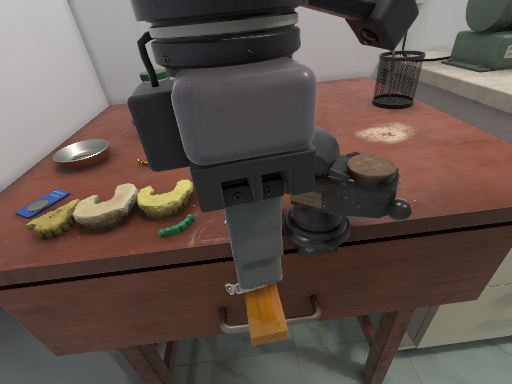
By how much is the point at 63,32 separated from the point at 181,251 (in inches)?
26.02

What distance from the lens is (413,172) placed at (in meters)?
0.350

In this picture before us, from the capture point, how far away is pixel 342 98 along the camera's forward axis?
63.9 centimetres

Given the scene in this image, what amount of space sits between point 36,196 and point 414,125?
0.623 m

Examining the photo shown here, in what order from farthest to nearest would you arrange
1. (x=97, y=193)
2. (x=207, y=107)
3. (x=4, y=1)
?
1. (x=4, y=1)
2. (x=97, y=193)
3. (x=207, y=107)

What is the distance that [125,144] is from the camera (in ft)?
1.697

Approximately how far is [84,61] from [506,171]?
89.4cm

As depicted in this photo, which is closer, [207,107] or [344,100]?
[207,107]

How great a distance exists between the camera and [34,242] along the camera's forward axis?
0.300 meters

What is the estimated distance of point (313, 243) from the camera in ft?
0.832

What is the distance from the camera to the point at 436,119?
0.487 meters

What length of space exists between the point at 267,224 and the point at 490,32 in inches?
27.47

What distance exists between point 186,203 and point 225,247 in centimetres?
9.1

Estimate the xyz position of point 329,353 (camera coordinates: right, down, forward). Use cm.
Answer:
(26.6, 58.6, 95.7)

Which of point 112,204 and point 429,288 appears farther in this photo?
point 429,288

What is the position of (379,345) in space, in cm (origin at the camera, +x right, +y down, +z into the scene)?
(34.8, 43.3, 74.4)

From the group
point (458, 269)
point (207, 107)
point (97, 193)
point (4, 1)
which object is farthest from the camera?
point (4, 1)

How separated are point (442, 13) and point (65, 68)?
0.979 meters

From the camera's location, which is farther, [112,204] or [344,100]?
[344,100]

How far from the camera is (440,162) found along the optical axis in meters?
0.365

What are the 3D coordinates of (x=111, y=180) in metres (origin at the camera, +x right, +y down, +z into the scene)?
(-0.221, -0.018, 0.403)

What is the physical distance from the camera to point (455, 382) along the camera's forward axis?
2.804 ft

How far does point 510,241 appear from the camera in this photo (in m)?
0.313
